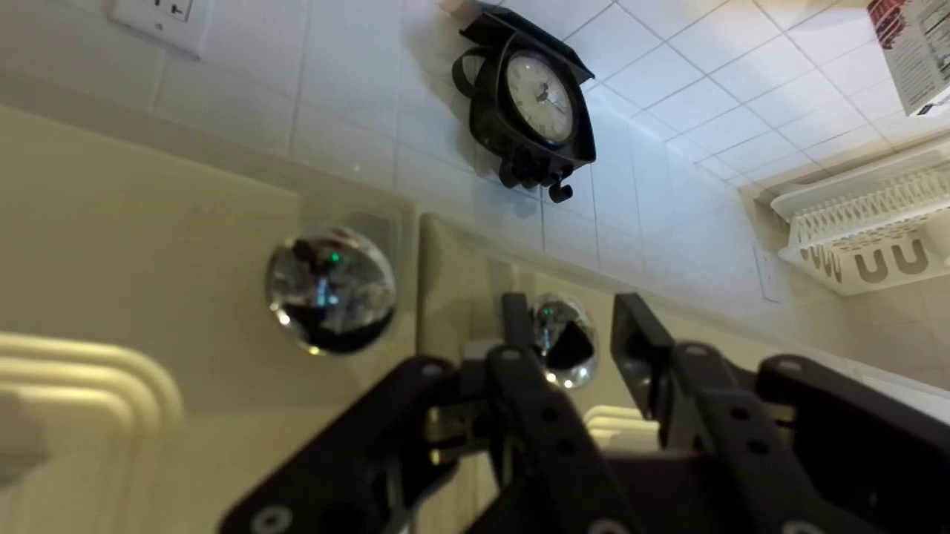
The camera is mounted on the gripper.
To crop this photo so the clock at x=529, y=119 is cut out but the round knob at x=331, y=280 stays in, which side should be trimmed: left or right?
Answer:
Right
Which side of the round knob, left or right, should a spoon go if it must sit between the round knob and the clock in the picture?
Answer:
Right
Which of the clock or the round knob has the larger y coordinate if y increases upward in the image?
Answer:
The clock
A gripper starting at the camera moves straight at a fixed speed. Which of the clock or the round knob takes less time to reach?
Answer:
The round knob
